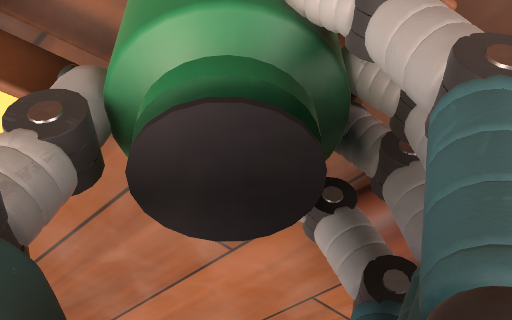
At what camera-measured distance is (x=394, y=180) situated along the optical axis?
127 mm

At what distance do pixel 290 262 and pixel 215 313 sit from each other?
0.280 feet

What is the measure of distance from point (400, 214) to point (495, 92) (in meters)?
0.058

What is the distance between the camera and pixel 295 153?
0.356 feet

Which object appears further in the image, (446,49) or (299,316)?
(299,316)

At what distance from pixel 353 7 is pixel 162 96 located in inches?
1.85

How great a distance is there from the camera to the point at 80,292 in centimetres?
33.6

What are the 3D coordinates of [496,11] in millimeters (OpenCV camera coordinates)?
(96, -59, 190)

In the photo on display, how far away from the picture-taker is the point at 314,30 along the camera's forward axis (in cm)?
11.5

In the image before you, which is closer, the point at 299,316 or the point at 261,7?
the point at 261,7

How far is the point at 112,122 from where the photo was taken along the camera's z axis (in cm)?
13.0

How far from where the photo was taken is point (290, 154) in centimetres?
10.9

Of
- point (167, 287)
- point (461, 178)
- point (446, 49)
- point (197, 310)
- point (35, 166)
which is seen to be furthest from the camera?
point (197, 310)

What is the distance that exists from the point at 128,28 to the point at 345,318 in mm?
305

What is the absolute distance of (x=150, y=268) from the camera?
31.5cm

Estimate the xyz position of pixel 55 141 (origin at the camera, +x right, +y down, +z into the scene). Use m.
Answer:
(-0.047, -0.004, 0.112)

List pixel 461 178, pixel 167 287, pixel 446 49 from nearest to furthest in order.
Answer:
pixel 461 178
pixel 446 49
pixel 167 287

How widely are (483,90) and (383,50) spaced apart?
28 mm

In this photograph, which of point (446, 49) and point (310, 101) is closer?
point (446, 49)

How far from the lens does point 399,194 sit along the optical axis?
12.5cm

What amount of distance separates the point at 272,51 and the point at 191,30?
0.064 ft

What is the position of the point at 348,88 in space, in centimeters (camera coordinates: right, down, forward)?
(2.5, -1.9, 12.6)

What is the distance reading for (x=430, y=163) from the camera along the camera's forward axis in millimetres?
71
